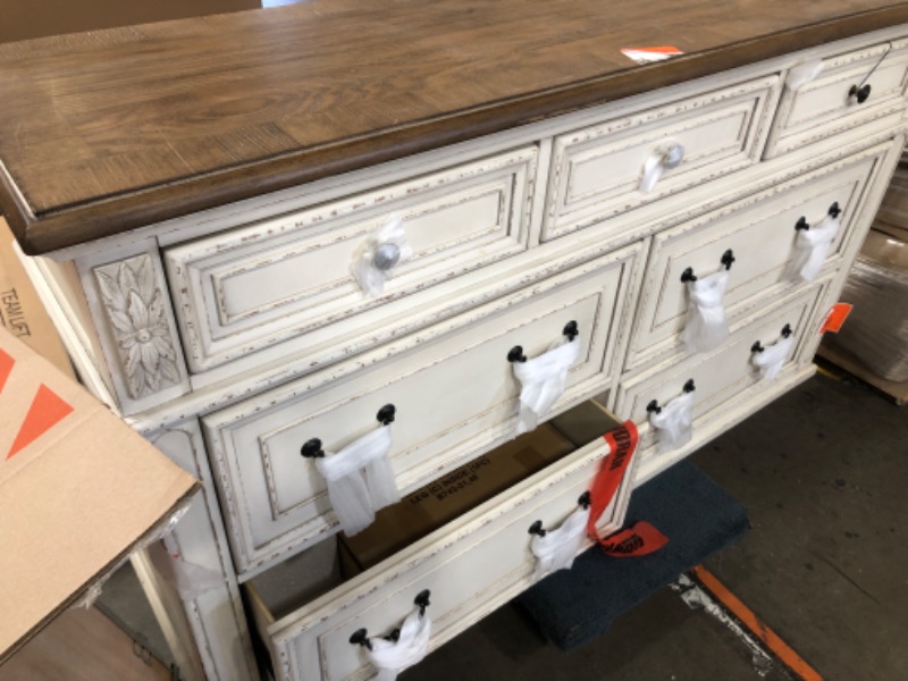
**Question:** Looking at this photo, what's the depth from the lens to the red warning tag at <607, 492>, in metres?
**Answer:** Around 1.789 metres.

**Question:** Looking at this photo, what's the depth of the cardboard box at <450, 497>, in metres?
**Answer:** Around 1.784 metres.

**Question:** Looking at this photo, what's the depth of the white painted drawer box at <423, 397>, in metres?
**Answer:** Around 1.515 metres.

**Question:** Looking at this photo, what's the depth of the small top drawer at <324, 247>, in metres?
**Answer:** Around 1.319 metres.

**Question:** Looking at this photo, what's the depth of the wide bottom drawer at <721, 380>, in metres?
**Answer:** Around 2.040 metres.

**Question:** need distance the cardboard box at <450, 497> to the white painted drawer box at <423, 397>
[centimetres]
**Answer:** Around 31.8 centimetres.

